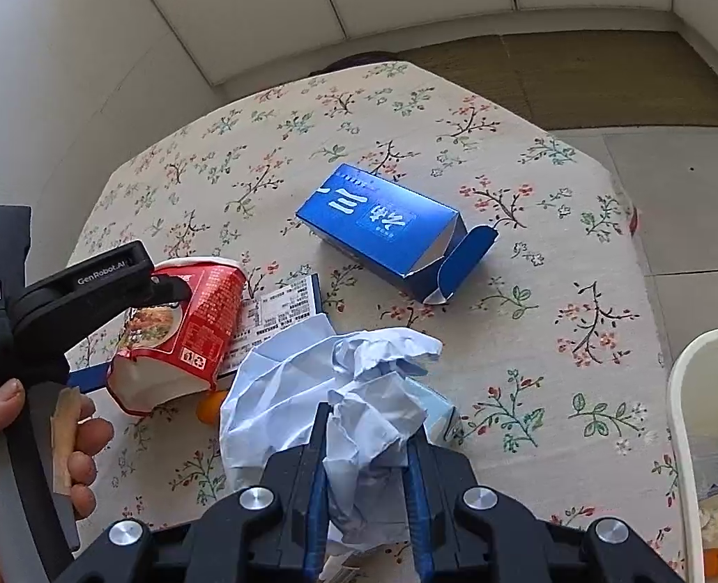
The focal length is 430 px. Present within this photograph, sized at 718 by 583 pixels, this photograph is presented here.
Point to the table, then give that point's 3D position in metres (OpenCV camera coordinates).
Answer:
(551,284), at (0.119, -0.005, 0.248)

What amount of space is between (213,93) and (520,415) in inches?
44.76

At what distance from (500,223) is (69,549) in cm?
31.9

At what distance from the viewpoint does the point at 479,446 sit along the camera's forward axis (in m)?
0.216

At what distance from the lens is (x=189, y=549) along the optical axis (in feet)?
0.218

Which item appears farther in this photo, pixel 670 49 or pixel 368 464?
pixel 670 49

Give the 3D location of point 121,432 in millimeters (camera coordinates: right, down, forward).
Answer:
(-198, 114, 303)

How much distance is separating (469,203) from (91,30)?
854 mm

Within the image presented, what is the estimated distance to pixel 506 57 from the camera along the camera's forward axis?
813 mm

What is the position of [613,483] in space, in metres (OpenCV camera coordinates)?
(0.131, 0.098, 0.177)

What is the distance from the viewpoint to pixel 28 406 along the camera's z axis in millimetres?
162

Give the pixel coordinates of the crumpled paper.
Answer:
(335, 402)

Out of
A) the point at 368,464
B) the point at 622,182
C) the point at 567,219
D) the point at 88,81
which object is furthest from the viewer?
the point at 88,81

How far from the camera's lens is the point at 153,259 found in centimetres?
39.5

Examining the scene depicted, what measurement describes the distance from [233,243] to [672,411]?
0.352 m

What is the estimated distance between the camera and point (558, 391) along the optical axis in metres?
0.215

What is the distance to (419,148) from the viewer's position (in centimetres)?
35.1

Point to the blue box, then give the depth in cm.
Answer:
(391, 228), 26.1 cm

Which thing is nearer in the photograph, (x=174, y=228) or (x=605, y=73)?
(x=174, y=228)

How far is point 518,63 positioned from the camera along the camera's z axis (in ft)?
2.589
